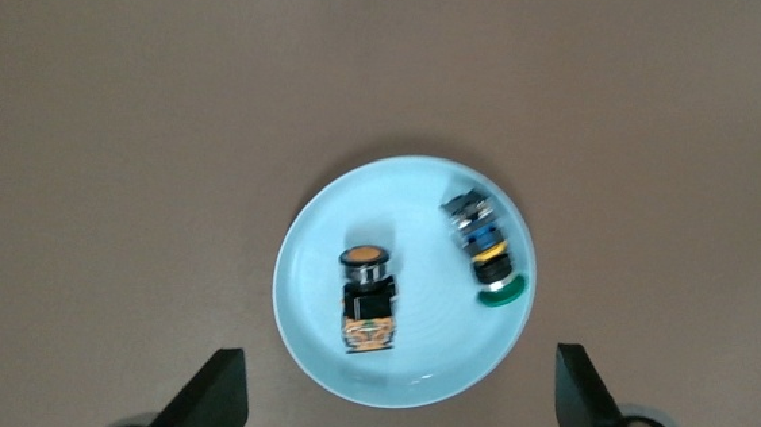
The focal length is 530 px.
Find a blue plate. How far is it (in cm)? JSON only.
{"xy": [452, 341], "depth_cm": 39.9}
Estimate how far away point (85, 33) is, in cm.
32.5
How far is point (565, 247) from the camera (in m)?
0.41
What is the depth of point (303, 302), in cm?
37.1
